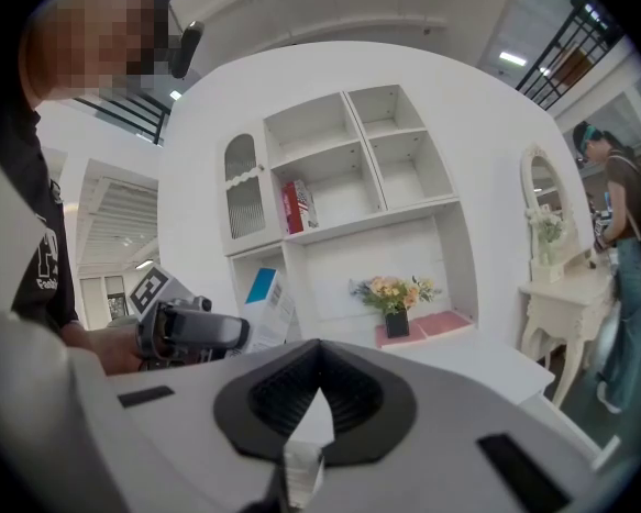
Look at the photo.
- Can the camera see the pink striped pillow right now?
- no
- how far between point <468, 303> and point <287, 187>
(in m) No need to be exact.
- 0.94 meters
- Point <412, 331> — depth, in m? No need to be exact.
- 0.62 meters
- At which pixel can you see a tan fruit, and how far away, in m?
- I can't spot any tan fruit.
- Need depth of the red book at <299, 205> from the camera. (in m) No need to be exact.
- 0.70 meters
